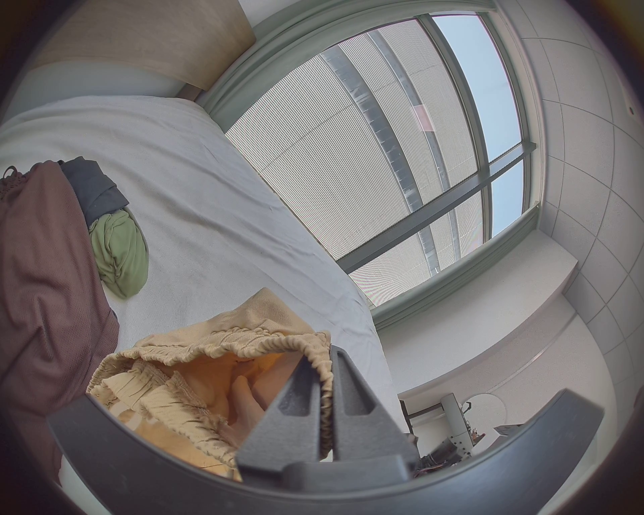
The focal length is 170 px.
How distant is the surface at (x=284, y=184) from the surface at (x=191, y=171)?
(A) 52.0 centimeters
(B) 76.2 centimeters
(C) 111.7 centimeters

B

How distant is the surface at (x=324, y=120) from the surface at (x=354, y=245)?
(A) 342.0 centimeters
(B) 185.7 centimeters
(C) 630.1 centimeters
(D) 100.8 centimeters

D

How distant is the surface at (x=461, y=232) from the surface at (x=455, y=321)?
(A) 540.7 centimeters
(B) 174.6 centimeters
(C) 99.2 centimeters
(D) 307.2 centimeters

C

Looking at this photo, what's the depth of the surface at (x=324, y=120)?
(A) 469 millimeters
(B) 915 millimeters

B

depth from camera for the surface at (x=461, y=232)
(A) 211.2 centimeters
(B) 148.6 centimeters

B

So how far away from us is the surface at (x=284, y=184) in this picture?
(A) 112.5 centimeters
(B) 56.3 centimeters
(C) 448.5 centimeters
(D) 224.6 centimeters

A

